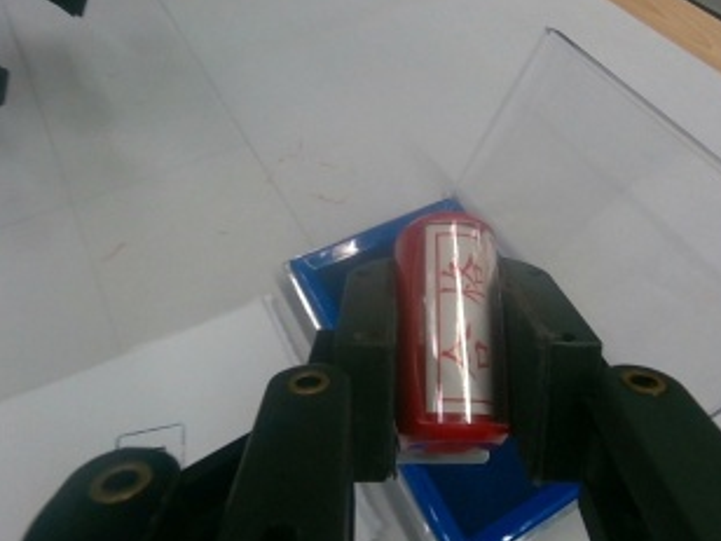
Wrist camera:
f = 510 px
As far as I can tell, the red stamp near 450,333 is 8 centimeters from the camera.
The vector from the red stamp near 450,333 to the spot at pixel 263,118 has a length of 24 centimeters.
In this image, the depth of the spot at pixel 485,80 is roughly 32 centimeters.
Measured point to point, the spot at pixel 29,48 and the spot at pixel 668,87 are 41 centimeters apart.
As far as I can tell, the spot at pixel 150,382 is 20 centimeters from the camera.
Along the camera's viewing axis, the spot at pixel 29,48 is 33 centimeters out.
The spot at pixel 668,87 is more remote from the camera than the spot at pixel 502,127 by 9 centimeters.
The scene depth at the spot at pixel 551,291 is 8 centimeters.
